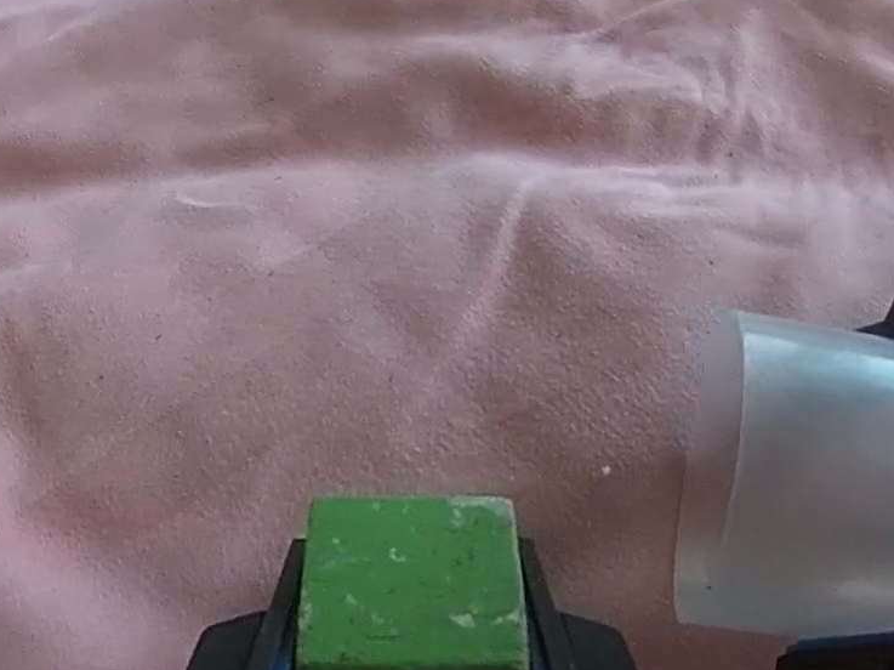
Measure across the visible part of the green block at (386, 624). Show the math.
Actual span: about 2.9 cm
Endpoints: (297, 625), (525, 623)
Span in the image = sqrt((525 - 297)^2 + (625 - 623)^2) = 228 px
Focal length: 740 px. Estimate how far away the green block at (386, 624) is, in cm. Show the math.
Distance = focal length * actual span / span in the image = 740 * 2.9 / 228 = 9.4 cm
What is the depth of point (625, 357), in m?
0.134
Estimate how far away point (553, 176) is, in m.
0.161
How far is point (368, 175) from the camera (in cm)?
17.1
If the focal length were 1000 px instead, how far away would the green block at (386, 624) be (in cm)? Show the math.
Distance = focal length * actual span / span in the image = 1000 * 2.9 / 228 = 12.7 cm
